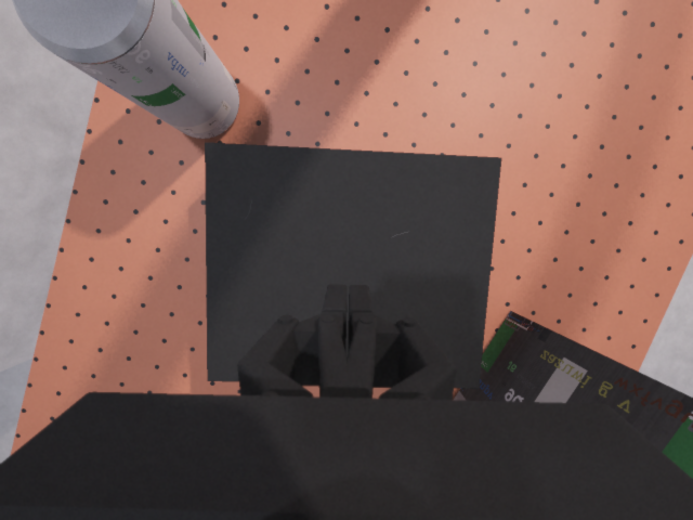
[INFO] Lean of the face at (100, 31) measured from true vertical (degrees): 90°
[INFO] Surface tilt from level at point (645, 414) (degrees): 90°
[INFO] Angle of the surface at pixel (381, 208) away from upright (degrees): 90°
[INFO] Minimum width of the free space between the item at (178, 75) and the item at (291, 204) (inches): 1.0 inches
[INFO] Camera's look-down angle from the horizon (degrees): 84°
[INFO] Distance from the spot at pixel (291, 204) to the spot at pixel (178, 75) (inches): 3.9 inches
